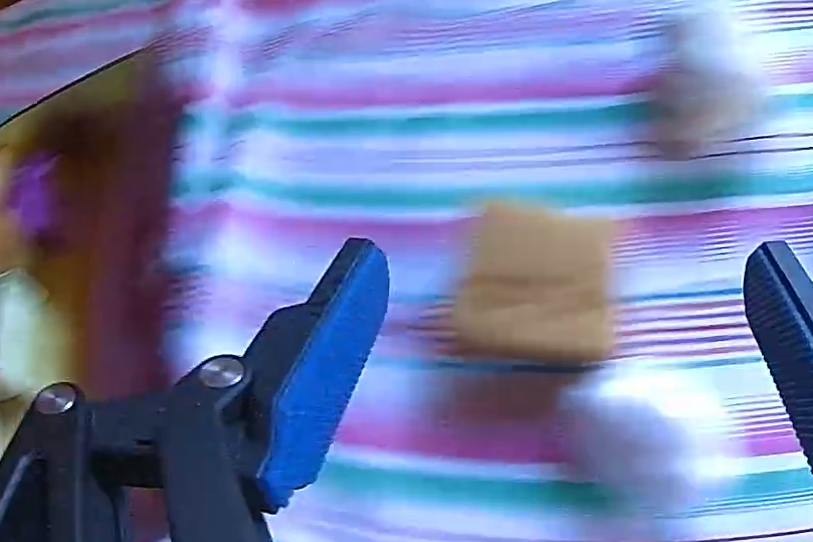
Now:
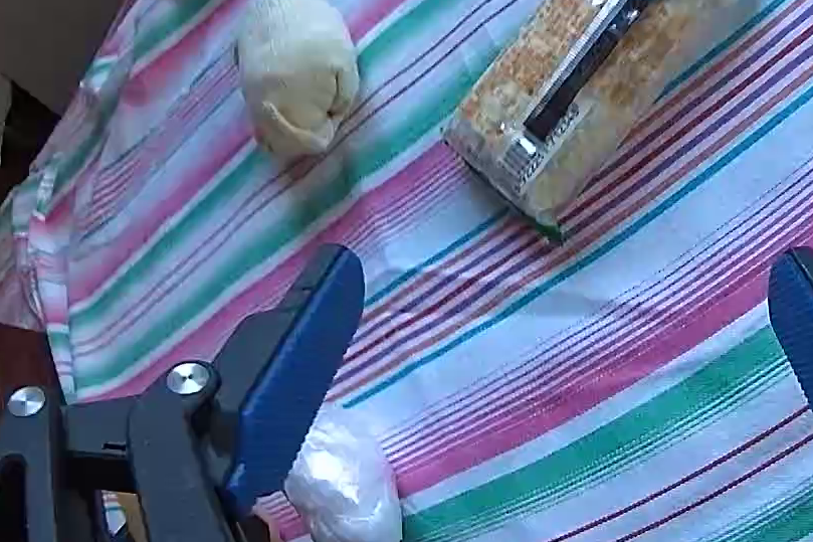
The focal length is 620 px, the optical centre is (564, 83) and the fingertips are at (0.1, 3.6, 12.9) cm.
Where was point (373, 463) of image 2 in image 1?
[721, 417]
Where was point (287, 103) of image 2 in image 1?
[731, 102]
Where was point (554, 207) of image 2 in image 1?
out of view
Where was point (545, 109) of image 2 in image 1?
out of view
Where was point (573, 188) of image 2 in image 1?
out of view
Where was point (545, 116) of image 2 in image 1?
out of view
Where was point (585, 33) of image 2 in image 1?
out of view
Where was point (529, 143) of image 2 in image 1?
out of view
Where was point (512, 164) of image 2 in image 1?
out of view
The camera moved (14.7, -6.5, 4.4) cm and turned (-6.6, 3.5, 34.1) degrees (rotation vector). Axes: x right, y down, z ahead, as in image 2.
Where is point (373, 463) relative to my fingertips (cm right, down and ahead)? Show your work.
In image 1: (721, 417)
Lens distortion: too large to triangulate
Depth ~ 15.4 cm
Right of the camera ~ -5.7 cm
Down from the camera ~ 11.4 cm
Offset = (right, down, depth) - fingertips = (-5.7, 11.4, 15.4) - (0.1, 3.6, 12.9) = (-5.8, 7.8, 2.5) cm
Would the fingertips close on that exact spot? no
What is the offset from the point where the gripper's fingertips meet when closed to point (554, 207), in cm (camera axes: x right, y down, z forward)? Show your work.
In image 1: out of view, so can't triangulate
Depth ~ 17.9 cm
Right of the camera = (x - centre x) * depth / focal length = (554 - 564) * 17.9 / 620 = -0.3 cm
Down from the camera = (y - centre y) * depth / focal length = (207 - 83) * 17.9 / 620 = 3.6 cm
Offset = (right, down, depth) - fingertips = (-0.3, 3.6, 17.9) - (0.1, 3.6, 12.9) = (-0.4, 0.0, 5.0) cm
Would the fingertips close on that exact spot? no
